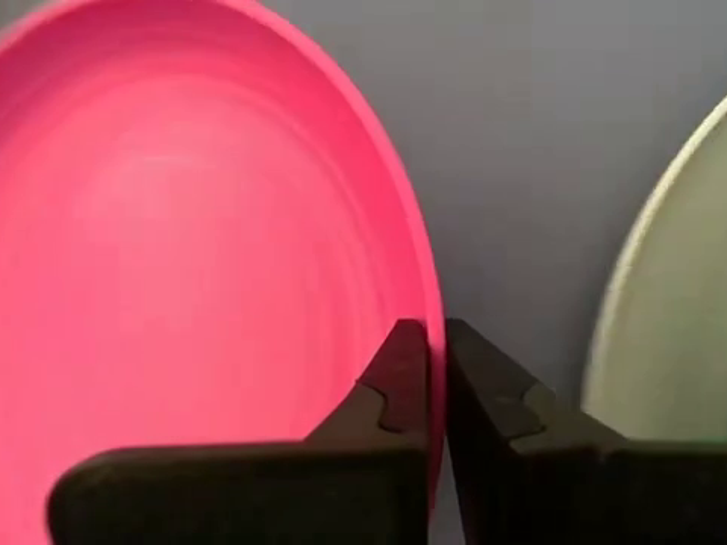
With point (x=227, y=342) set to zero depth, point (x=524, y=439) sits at -76 mm.
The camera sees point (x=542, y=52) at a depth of 146 mm.
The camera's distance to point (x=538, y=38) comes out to 147 mm.
